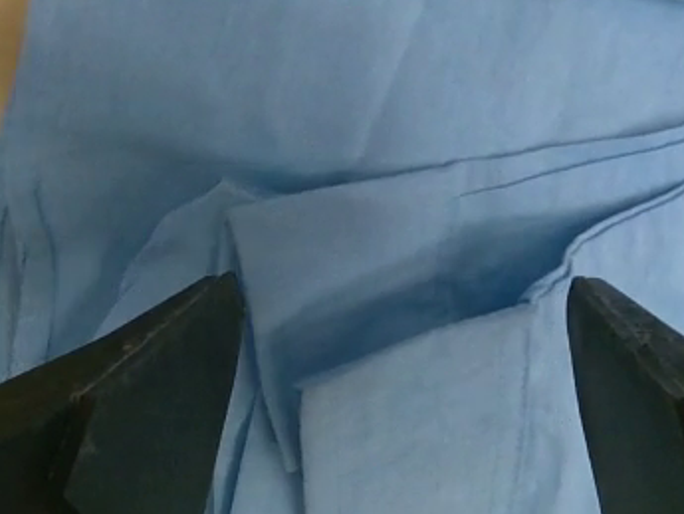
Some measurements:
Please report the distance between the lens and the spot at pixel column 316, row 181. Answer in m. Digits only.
0.176

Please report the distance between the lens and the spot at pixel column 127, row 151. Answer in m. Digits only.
0.160

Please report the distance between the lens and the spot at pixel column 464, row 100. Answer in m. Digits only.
0.180

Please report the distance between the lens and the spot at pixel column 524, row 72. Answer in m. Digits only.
0.183

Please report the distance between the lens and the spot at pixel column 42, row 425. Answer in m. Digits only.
0.084

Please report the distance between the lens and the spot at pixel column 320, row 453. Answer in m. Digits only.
0.183

